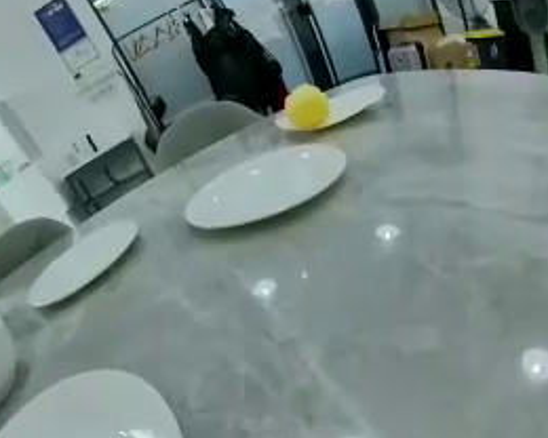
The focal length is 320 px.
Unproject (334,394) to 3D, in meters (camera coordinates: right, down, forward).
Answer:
(0.027, 0.065, 0.114)

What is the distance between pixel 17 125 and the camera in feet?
7.69

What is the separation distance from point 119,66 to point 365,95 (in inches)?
113.88

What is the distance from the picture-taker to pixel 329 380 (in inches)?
4.75

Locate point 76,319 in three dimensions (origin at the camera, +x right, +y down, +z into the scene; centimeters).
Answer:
(-16.4, 7.8, 22.3)

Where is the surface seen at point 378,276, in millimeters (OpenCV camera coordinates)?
(54, 27, 167)

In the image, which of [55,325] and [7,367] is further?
[55,325]

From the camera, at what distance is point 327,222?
23.0 cm

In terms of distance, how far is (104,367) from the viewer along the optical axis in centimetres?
16.0

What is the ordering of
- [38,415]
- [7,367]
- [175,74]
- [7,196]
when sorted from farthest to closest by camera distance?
1. [175,74]
2. [7,196]
3. [7,367]
4. [38,415]

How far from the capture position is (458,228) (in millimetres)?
184

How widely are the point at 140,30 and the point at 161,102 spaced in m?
0.69

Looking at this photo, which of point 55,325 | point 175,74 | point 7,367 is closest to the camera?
point 7,367

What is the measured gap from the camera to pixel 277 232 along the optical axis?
0.779ft

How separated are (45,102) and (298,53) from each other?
2.54 metres

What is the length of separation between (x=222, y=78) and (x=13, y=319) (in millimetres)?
2138

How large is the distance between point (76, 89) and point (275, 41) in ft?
6.58

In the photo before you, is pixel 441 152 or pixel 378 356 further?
pixel 441 152

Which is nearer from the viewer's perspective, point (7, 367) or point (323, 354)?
point (323, 354)

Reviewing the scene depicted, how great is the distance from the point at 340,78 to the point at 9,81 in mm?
3295

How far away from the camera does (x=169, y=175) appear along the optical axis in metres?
0.53

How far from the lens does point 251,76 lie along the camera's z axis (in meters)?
2.00

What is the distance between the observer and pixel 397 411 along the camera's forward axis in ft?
0.33
